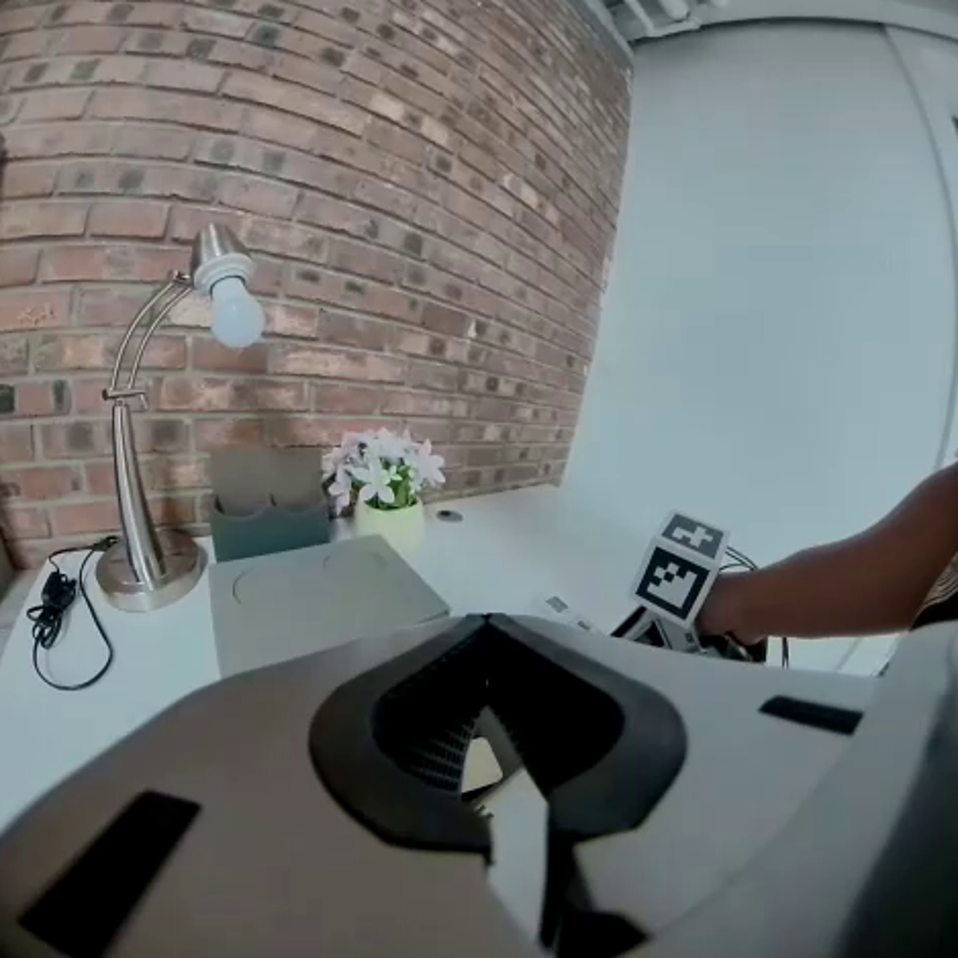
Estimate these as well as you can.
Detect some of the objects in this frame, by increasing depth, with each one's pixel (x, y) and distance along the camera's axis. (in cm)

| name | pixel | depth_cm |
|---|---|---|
| gray flat box | [268, 609] | 26.9 |
| green-gray box | [270, 530] | 36.6 |
| white flower pot | [403, 528] | 50.1 |

